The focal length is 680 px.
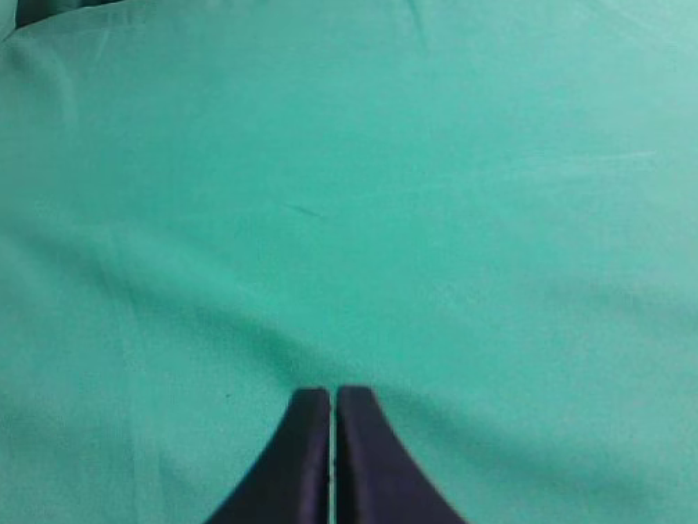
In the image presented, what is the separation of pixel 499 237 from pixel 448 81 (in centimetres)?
14.1

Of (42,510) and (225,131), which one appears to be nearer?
(42,510)

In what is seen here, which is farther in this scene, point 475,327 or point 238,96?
point 238,96

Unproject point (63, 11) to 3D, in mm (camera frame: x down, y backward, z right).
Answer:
(-205, -553, -234)

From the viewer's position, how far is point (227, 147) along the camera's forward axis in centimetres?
40.0

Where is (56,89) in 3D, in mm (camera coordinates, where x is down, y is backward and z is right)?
(-117, -458, -199)

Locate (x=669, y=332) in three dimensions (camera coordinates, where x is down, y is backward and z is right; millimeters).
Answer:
(29, -292, 133)

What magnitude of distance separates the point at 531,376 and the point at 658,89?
0.737ft

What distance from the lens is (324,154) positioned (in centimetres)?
38.9

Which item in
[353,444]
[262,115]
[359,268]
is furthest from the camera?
[262,115]

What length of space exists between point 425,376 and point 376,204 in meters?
0.109

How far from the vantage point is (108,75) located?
466 millimetres

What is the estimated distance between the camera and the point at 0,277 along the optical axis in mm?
335

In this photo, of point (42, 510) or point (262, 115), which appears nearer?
point (42, 510)

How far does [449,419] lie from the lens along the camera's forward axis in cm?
26.8

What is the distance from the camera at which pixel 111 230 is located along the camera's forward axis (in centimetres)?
35.4

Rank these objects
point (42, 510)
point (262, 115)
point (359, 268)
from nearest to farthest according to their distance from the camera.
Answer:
point (42, 510) < point (359, 268) < point (262, 115)

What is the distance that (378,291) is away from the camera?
12.41 inches

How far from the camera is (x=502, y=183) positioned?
0.361 meters

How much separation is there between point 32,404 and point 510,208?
0.788 feet

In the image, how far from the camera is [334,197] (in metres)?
0.364

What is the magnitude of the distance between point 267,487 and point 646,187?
0.319 meters

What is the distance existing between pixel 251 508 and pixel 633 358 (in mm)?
240
